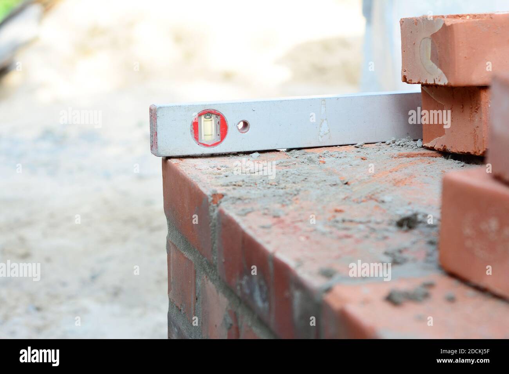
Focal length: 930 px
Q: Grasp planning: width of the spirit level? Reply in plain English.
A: 0.050 meters or so.
